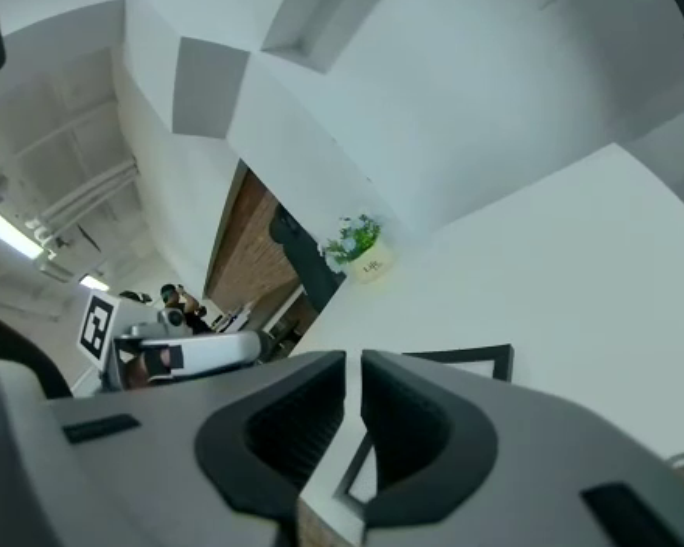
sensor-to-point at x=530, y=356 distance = 19.2 cm.
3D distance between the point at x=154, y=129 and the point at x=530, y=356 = 218.5 cm.
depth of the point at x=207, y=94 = 57.4 cm.
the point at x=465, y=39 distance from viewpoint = 34.6 cm.
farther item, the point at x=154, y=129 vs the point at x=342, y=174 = The point at x=154, y=129.
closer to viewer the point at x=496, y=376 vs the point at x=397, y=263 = The point at x=496, y=376.
